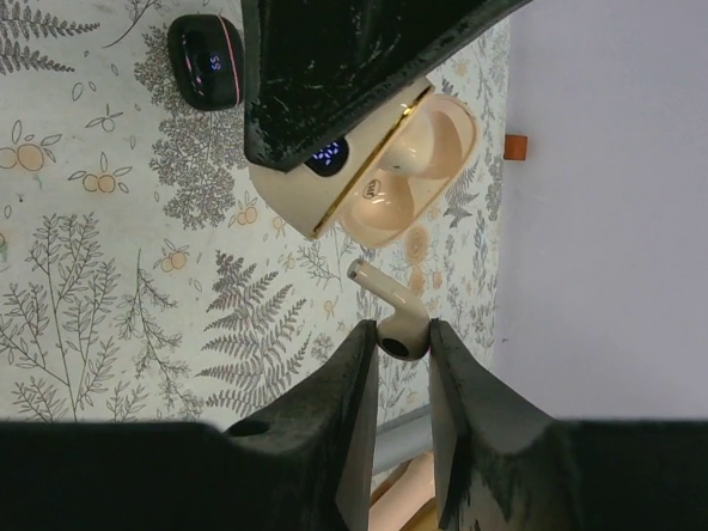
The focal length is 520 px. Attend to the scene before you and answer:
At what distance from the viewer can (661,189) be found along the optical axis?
0.530 meters

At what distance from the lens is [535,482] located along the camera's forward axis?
0.125 ft

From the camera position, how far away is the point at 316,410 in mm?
82

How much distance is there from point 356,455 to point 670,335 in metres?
0.579

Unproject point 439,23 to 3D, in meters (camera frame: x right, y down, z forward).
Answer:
(0.017, -0.047, 0.098)

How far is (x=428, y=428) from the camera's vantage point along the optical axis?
1.737 feet

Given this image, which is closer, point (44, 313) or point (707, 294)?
point (44, 313)

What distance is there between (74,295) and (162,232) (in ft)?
0.192

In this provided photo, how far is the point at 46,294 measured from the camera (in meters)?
0.281

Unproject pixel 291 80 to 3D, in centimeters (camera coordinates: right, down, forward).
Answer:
(-1.3, -4.1, 11.5)

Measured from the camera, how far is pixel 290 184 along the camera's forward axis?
134mm

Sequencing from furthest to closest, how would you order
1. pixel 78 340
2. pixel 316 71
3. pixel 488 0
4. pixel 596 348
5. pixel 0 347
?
pixel 596 348, pixel 78 340, pixel 0 347, pixel 316 71, pixel 488 0

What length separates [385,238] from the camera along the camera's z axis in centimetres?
16.1

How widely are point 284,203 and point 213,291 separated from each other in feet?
0.752

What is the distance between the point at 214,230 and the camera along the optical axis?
0.347m

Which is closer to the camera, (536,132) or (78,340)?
(78,340)

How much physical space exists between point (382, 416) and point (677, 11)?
1.675 feet

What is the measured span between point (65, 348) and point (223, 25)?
0.200 metres

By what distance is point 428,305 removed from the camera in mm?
544

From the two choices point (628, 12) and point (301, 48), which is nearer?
point (301, 48)

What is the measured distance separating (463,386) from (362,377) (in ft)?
0.066

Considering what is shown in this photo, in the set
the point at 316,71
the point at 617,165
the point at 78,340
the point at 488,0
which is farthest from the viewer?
the point at 617,165

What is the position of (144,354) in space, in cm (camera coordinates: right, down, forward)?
(-12.5, 5.4, 32.4)
